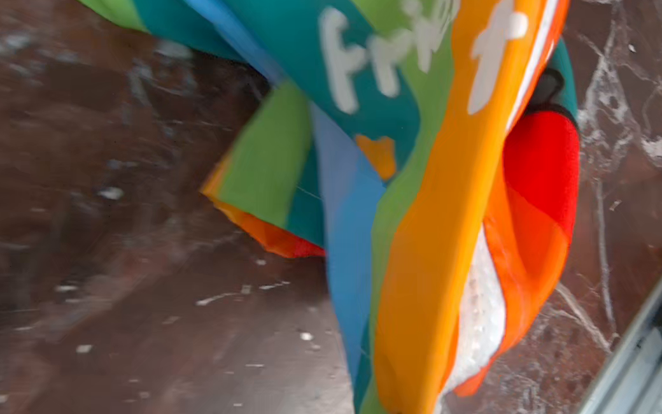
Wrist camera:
Operator: Looking at this photo, what's the depth of the spot at (201,14) in inches? Answer in JSON.
Robot: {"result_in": 8}
Operator: Looking at this photo, what's the depth of the spot at (225,374) in inches? Answer in JSON.
Robot: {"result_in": 9}
Operator: Looking at this photo, what's the depth of the spot at (600,36) in inches? Answer in JSON.
Robot: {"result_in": 14}
Operator: Looking at this photo, what's the depth of the spot at (587,279) in inches? Answer in JSON.
Robot: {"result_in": 12}
Operator: Looking at this photo, what's the depth of the spot at (650,225) in inches? Answer in JSON.
Robot: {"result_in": 14}
Operator: Looking at this photo, what's the depth of the spot at (601,79) in inches? Answer in JSON.
Robot: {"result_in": 14}
Operator: From where this photo was taken, how far away is the spot at (594,237) in inches? Answer in JSON.
Robot: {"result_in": 13}
